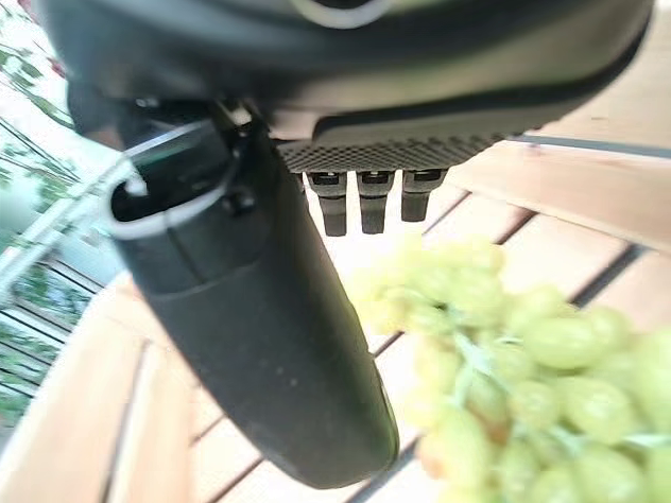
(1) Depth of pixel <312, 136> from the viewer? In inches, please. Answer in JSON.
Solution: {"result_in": 2.5}
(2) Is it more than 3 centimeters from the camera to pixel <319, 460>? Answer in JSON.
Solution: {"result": true}
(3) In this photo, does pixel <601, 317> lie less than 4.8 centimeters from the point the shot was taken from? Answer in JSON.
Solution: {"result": false}
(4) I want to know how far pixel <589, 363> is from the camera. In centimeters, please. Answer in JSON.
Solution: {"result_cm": 10.1}
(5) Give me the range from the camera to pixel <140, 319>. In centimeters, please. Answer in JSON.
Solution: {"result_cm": 34.3}
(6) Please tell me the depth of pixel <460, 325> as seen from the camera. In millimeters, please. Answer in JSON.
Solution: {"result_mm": 133}
